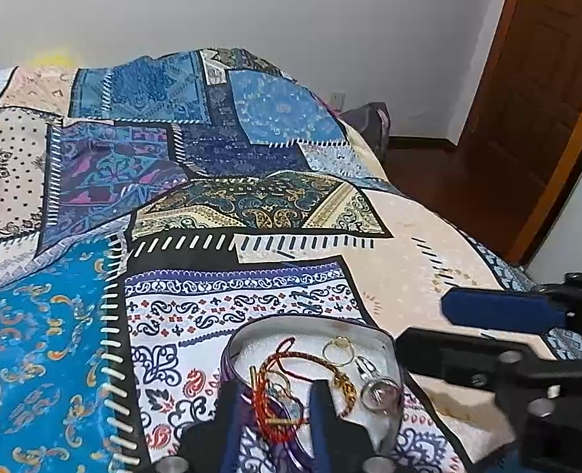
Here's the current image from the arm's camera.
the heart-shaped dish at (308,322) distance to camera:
21.7 cm
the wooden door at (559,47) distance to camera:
134.8 cm
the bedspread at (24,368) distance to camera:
18.8 cm
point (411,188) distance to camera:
180.5 cm
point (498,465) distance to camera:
17.2 cm
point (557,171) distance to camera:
99.7 cm
